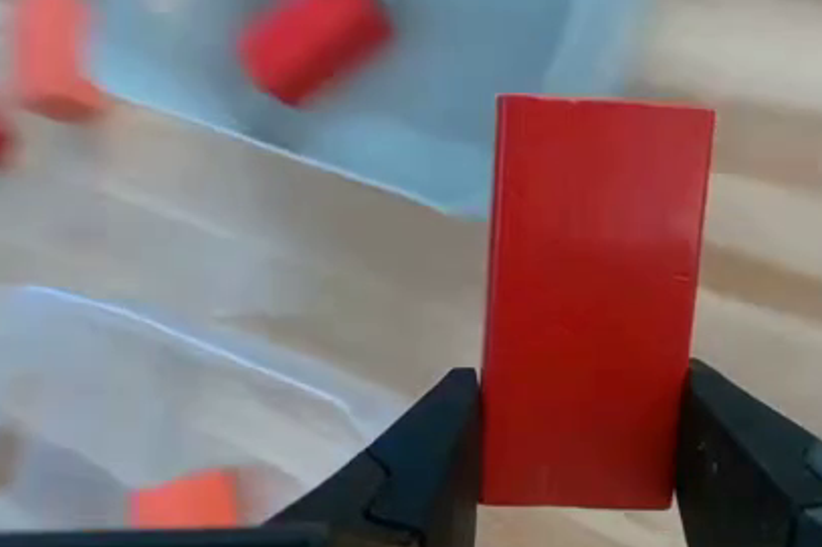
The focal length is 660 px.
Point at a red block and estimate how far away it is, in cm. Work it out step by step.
Position in the image: (600, 160)
Edge pixels: (579, 505), (607, 101)
Size in the image = √((607 - 579)² + (505 - 101)²) = 405 px
Real size ≈ 6.0 cm
Depth = focal length · real size / size in the image = 660 · 6.0 / 405 = 9.8 cm
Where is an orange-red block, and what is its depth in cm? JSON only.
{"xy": [192, 501], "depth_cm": 28.4}
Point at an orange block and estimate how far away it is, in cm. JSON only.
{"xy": [57, 93], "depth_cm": 34.0}
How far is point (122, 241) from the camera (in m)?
0.35
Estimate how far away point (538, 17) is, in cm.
28.0
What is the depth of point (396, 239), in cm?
29.5
